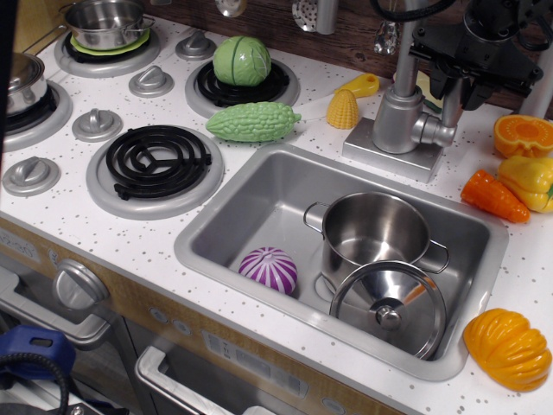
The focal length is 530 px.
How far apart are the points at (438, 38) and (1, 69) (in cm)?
36.6
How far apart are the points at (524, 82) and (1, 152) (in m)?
0.397
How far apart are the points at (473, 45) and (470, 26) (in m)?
0.026
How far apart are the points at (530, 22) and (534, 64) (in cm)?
6.1
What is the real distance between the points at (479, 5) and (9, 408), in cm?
37.4
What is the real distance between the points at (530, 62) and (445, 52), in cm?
6.4
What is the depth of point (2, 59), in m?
0.125
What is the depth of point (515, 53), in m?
0.410
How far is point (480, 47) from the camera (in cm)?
39.0
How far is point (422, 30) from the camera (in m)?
0.422
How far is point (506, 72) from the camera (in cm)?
40.6
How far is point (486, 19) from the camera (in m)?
0.362
